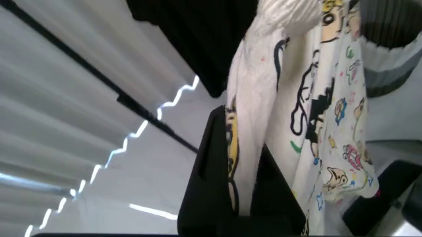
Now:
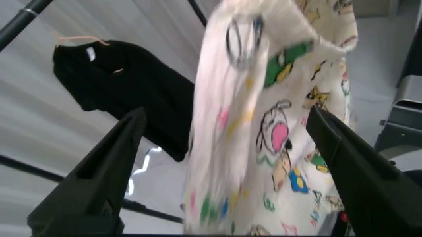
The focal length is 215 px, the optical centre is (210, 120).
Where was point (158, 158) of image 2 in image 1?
[189, 95]
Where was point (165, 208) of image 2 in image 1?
[187, 142]
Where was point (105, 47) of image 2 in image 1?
out of view
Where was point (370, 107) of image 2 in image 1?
out of view
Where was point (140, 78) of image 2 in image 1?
out of view
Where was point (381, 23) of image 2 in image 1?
out of view
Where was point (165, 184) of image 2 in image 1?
[192, 120]
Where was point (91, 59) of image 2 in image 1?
out of view
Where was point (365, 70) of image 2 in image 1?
out of view
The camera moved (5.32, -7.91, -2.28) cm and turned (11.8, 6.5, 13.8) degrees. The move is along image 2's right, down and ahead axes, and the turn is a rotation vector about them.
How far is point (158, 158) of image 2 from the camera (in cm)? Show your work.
Same point in image 1: (189, 95)
Lens distortion: small
Corrected for the turn = (189, 95) rotated by (-11.8, -6.5, -13.8) degrees = (164, 148)
Shift in y = 148 − 158 = -10 px
Pixels from centre = 148 − 120 = 28 px
Depth = (focal length × move down − pixels from centre × move ahead) ÷ shift = (215 × (-7.91) − 28 × (-2.28)) ÷ (-10) = (-1700.65 − (-63.84)) ÷ (-10) = -1636.81 ÷ (-10) = 163.7 cm
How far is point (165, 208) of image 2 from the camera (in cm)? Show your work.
Same point in image 1: (187, 142)
Lens distortion: small
Corrected for the turn = (187, 142) rotated by (-11.8, -6.5, -13.8) degrees = (172, 197)
Shift in y = 197 − 208 = -11 px
Pixels from centre = 197 − 120 = 77 px
Depth = (focal length × move down − pixels from centre × move ahead) ÷ shift = (215 × (-7.91) − 77 × (-2.28)) ÷ (-11) = (-1700.65 − (-175.56)) ÷ (-11) = -1525.09 ÷ (-11) = 138.6 cm
